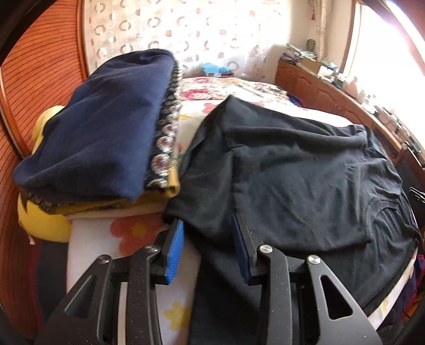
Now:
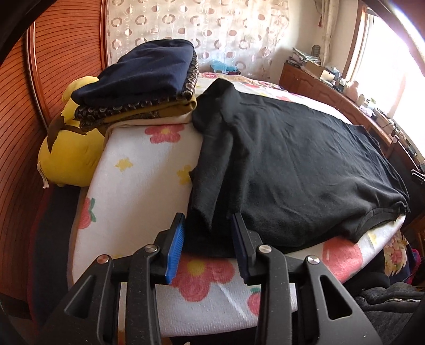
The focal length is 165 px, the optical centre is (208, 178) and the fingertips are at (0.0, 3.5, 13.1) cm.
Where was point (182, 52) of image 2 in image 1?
[150, 78]
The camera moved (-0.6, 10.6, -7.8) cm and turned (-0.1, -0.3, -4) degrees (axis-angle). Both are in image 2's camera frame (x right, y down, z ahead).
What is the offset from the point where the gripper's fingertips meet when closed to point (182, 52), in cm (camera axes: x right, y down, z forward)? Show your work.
Match in image 1: (150, 78)
Lens distortion: large, but it has little effect on this depth
Without the rotation = (150, 78) rotated by (0.1, 0.3, 4) degrees = (158, 74)
Disparity in x = 158 - 182 = -24 px
Pixels from centre = 158 - 208 = -50 px
Depth = (focal length * move right - pixels from centre * move ahead) / disparity = (165 * (-0.6) - (-50) * (-7.8)) / (-24) = (-99 - 390) / (-24) = -489 / (-24) = 20.4 cm
Right of the camera ~ -4.2 cm
Down from the camera ~ -20.1 cm
From the fingertips = (right, down, depth) - fingertips = (-4.2, -20.1, 20.4) - (0.0, 3.5, 13.1) = (-4.2, -23.6, 7.3) cm
Between the fingers? no
